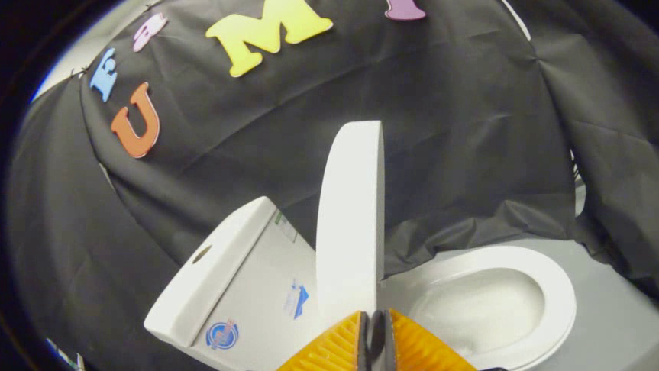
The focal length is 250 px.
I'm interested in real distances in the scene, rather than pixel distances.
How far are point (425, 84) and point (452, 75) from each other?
11.8 cm

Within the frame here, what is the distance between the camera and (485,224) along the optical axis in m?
1.01

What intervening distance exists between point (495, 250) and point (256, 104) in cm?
92.7

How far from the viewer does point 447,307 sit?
0.41 metres

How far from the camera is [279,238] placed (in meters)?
0.48

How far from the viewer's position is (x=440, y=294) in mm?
421

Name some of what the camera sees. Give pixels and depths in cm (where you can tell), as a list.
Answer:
- tank (214,281): 29.4 cm
- white toilet lid (350,220)
- black cloth wall (474,128): 85.3 cm

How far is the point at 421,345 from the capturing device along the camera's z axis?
3.19 inches

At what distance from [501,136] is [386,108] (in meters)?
0.49

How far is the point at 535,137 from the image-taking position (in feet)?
2.34

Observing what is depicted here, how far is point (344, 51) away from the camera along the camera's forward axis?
2.541 feet

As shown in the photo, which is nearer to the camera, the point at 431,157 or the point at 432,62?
the point at 432,62

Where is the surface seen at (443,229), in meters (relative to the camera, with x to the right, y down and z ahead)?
(0.541, 0.234, 1.070)

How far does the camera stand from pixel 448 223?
104.7 cm

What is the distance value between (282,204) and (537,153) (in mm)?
1127

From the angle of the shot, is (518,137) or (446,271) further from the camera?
(518,137)

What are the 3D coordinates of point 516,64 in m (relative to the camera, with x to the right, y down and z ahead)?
(0.667, -0.584, 0.622)

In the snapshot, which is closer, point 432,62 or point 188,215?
point 432,62
